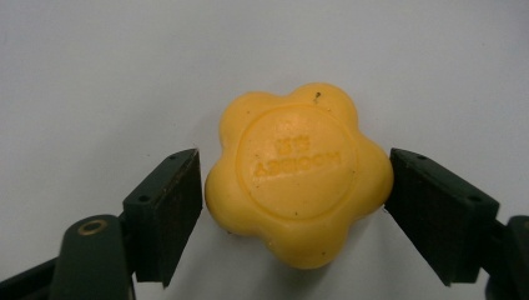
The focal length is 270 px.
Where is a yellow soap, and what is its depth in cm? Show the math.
Pixel: (300, 178)
Edges: (235, 233), (351, 102)
Apparent size = √((351 − 235)² + (233 − 102)²) = 175 px
True size ≈ 5.9 cm
Depth = focal length × true size ÷ apparent size = 270 × 5.9 ÷ 175 = 9.1 cm
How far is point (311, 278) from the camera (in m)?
0.109
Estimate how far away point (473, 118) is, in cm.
12.4
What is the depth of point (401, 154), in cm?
8.5
